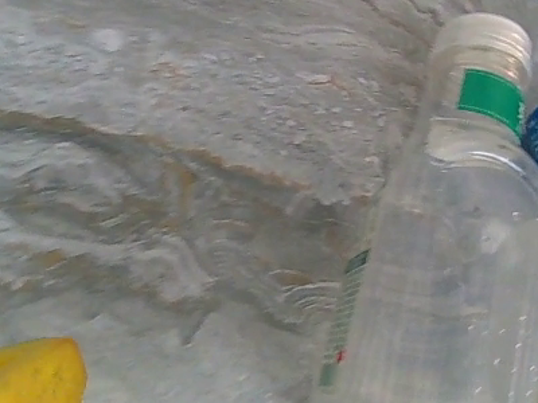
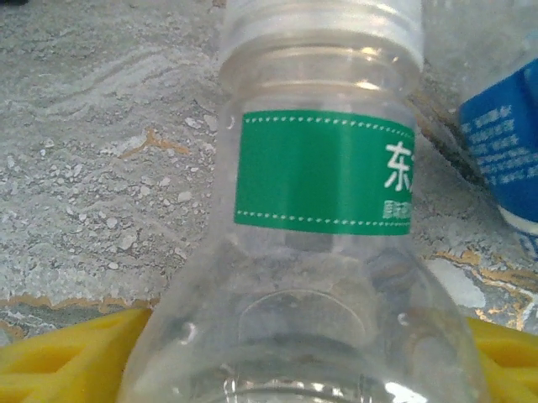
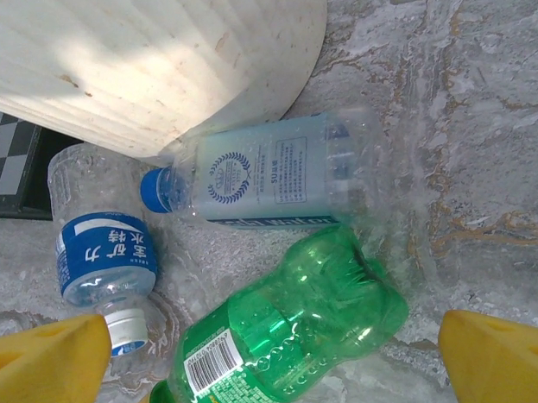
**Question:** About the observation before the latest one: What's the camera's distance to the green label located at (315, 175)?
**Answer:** About 51 mm.

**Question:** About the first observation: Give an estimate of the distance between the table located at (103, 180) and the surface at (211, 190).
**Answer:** About 37 mm.

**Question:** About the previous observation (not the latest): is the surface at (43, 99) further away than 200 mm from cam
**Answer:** No.

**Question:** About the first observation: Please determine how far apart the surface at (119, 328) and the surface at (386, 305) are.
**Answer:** About 88 mm.

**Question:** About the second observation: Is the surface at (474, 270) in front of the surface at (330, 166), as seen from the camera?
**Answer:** No.

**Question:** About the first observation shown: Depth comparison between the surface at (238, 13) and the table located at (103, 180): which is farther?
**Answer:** The surface at (238, 13).

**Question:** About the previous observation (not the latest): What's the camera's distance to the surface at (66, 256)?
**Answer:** About 103 mm.

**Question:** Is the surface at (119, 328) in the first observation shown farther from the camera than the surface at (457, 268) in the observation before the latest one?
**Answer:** Yes.

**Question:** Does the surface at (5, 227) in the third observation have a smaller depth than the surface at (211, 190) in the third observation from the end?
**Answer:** No.

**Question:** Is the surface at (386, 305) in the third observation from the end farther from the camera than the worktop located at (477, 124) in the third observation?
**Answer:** No.

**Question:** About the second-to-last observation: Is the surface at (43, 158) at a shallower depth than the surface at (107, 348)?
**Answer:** No.

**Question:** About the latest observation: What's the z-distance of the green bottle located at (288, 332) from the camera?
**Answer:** About 148 mm.

